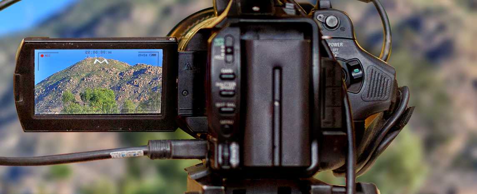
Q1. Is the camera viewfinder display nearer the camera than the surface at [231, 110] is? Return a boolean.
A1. False

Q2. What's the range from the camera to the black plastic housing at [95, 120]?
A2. Roughly 31.7 cm

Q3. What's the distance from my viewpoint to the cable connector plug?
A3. Roughly 30.3 cm

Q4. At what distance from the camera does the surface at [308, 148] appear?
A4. Roughly 28.2 cm

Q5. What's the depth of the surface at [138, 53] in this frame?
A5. Roughly 31.6 cm

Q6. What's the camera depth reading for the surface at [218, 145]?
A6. Roughly 28.1 cm

